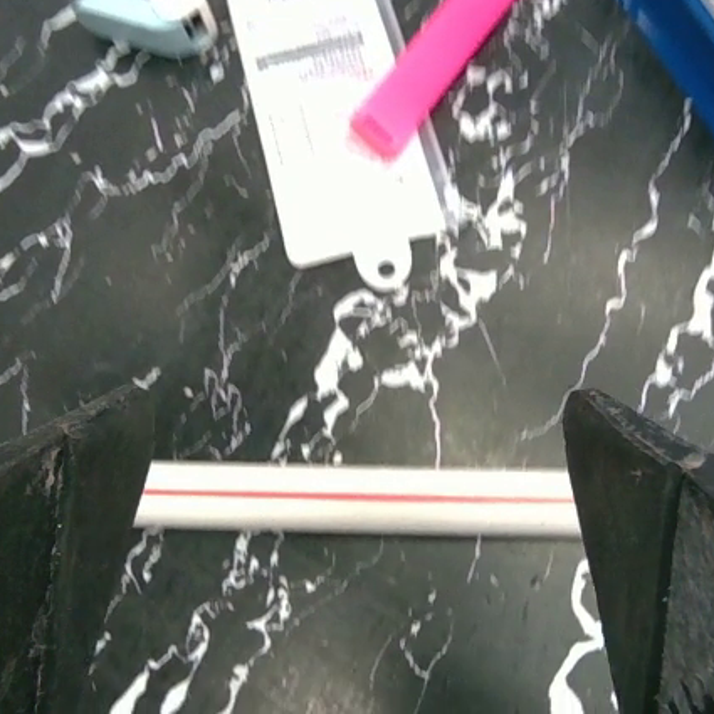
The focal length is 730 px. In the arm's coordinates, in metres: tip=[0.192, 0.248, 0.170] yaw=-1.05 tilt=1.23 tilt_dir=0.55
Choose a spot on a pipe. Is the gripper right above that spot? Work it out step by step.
Pipe: pixel (227, 496)
Where the gripper would land: (403, 489)
Gap right in the image ≈ -0.068 m
Gap up in the image ≈ -0.002 m
Image right, in the arm's axes = (cos(yaw), sin(yaw)) = (cos(-1.05), sin(-1.05)) = (0.498, -0.867)
Image up, in the arm's axes = (-sin(yaw), cos(yaw)) = (0.867, 0.498)
Move = gap right × image right + gap up × image up = -0.068 × (0.498, -0.867) + (-0.002) × (0.867, 0.498) = (-0.036, 0.058) m
New position = tip + move = (0.192, 0.248) + (-0.036, 0.058) = (0.156, 0.306) m
Distance to move = √((-0.036)² + 0.058²) = 0.068 m
Lined up (within 0.02 m)? 0.068 ≥ 0.02, so no
